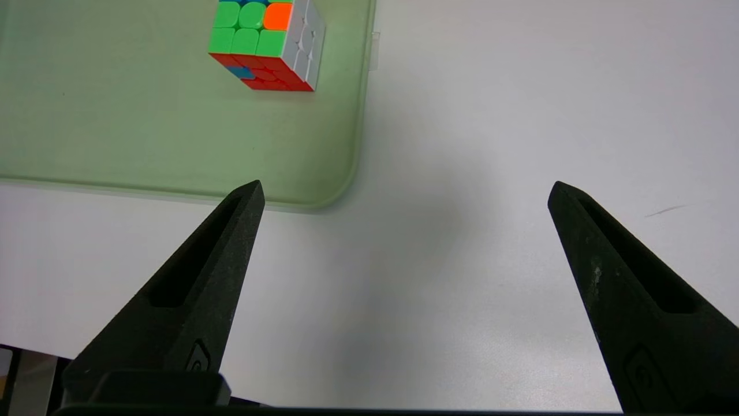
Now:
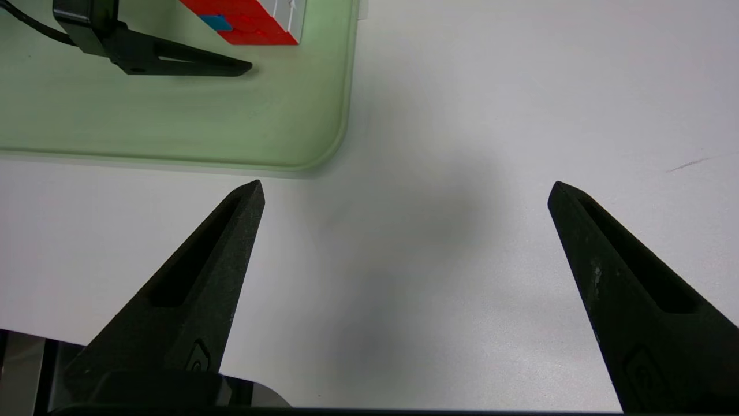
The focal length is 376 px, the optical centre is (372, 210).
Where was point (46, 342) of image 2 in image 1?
[58, 361]
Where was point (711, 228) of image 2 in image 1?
[686, 269]
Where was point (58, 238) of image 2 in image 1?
[81, 263]
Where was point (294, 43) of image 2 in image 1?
[310, 89]
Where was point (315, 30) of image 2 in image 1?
[329, 78]
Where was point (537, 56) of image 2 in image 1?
[530, 109]
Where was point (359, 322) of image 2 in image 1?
[366, 348]
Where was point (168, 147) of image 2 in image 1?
[190, 180]
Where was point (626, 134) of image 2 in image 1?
[609, 181]
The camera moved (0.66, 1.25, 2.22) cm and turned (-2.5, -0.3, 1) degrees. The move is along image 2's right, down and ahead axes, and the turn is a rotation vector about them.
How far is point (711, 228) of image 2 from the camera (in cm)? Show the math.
In image 1: (686, 269)
Lens distortion: small
With the camera's turn undone = (686, 269) rotated by (2.5, 0.3, -1) degrees = (688, 247)
Shift in x = 688 - 711 = -23 px
Pixels from centre = 688 - 372 = 316 px
Depth = (focal length × move right - pixels from centre × move ahead) / shift = (376 × 0.66 - 316 × 2.22) / (-23) = (248.16 - 701.52) / (-23) = -453.36 / (-23) = 19.7 cm
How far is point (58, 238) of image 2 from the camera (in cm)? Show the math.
In image 1: (81, 263)
Lens distortion: small
With the camera's turn undone = (81, 263) rotated by (2.5, 0.3, -1) degrees = (87, 251)
Shift in x = 87 - 58 = 29 px
Pixels from centre = 87 - 372 = -285 px
Depth = (focal length × move right - pixels from centre × move ahead) / shift = (376 × 0.66 - (-285) × 2.22) / 29 = (248.16 - (-632.7)) / 29 = 880.86 / 29 = 30.4 cm
